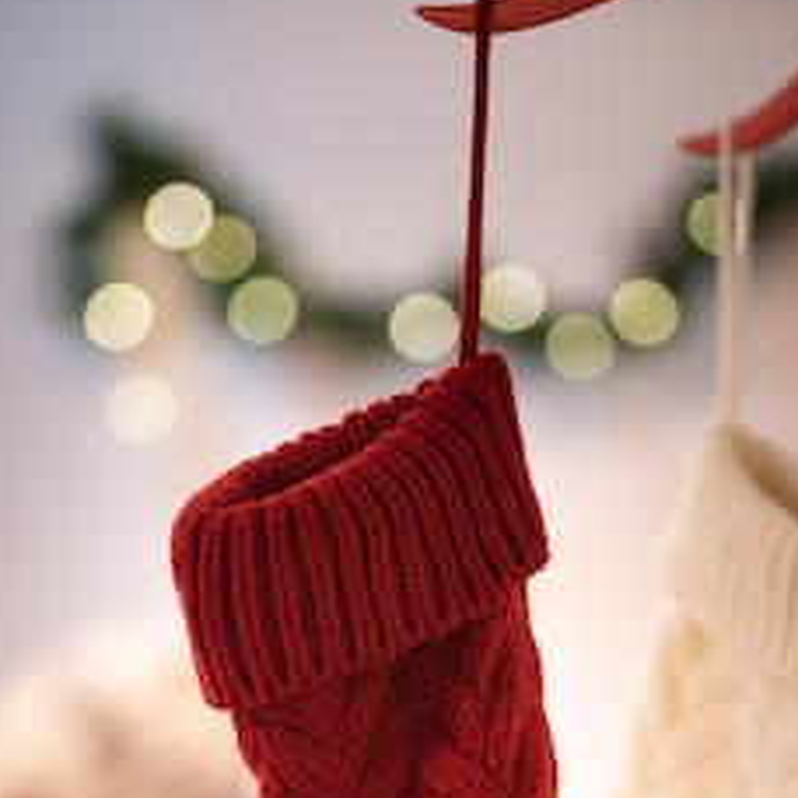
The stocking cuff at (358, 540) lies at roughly 1.35 meters from the camera.
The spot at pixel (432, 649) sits 1.39 meters from the camera.
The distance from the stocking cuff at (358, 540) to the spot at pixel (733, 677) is 0.25 meters.
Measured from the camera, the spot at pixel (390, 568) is 1.35 meters away.
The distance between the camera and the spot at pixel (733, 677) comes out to 1.55 meters.
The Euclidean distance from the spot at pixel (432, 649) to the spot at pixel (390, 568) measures 0.05 meters.
